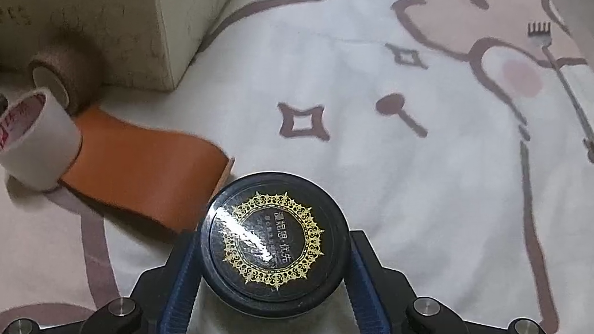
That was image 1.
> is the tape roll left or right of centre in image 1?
left
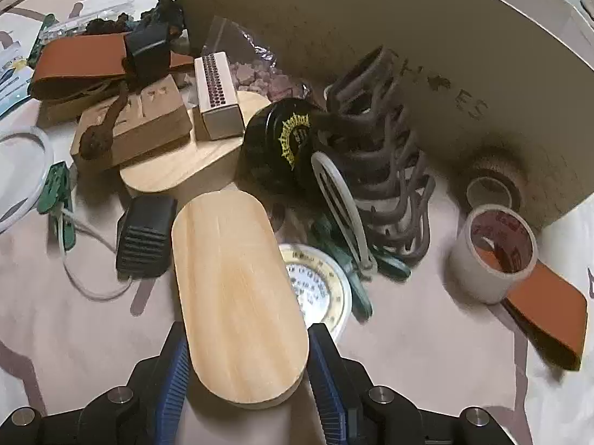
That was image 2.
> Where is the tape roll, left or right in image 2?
right
